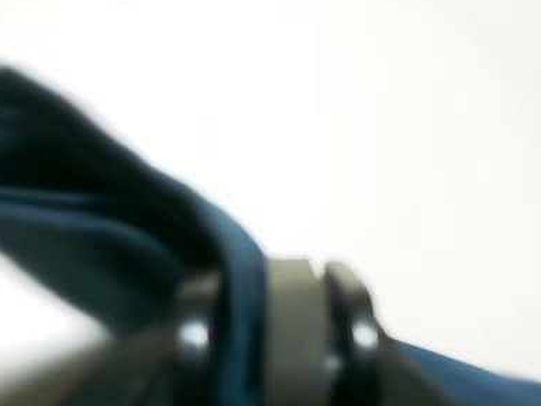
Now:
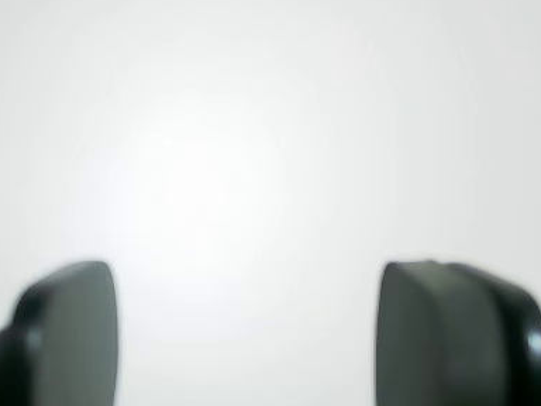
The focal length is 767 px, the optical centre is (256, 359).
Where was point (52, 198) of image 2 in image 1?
out of view
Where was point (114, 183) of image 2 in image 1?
out of view
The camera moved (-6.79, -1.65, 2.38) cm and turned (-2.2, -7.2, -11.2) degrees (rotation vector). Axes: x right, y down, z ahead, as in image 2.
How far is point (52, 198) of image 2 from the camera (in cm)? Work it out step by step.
Same point in image 1: out of view, so can't triangulate
Depth by eye ≈ 20.0 cm
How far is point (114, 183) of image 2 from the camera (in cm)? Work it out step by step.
Same point in image 1: out of view, so can't triangulate
Depth by eye ≈ 20.4 cm
